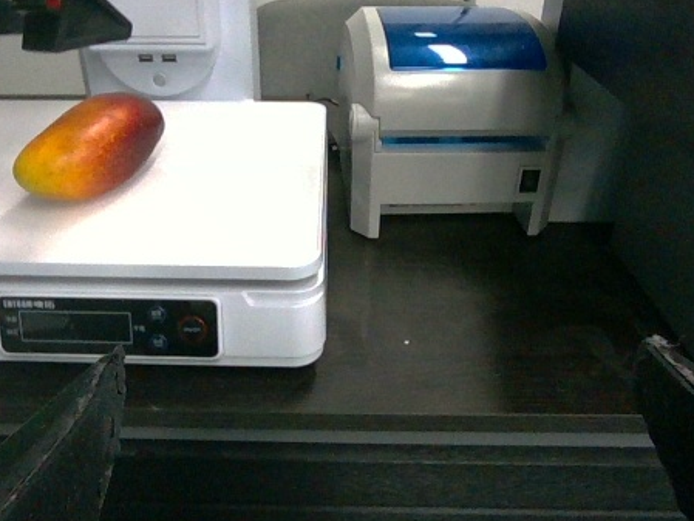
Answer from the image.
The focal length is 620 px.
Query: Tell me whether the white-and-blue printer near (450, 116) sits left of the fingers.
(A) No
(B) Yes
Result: (A) No
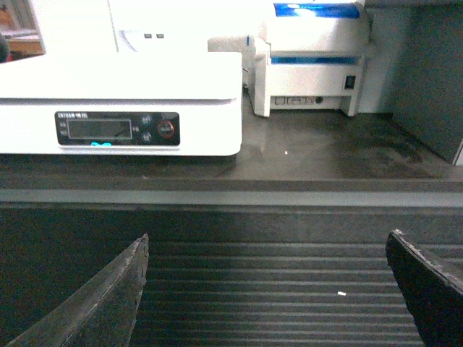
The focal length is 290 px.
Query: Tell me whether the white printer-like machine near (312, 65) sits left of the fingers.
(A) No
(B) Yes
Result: (A) No
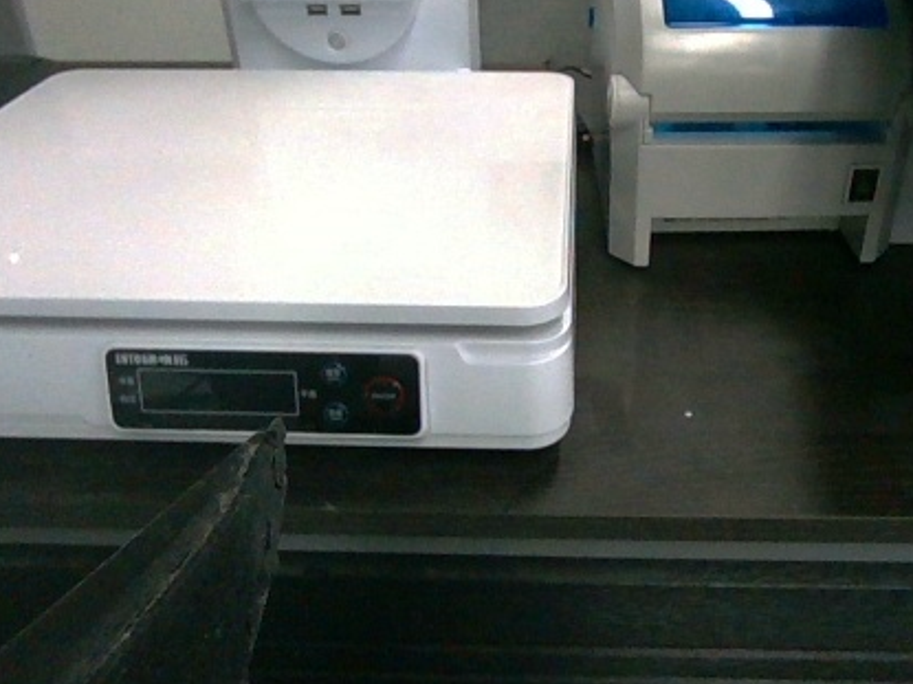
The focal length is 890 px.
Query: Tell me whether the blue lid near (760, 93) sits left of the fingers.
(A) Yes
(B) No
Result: (B) No
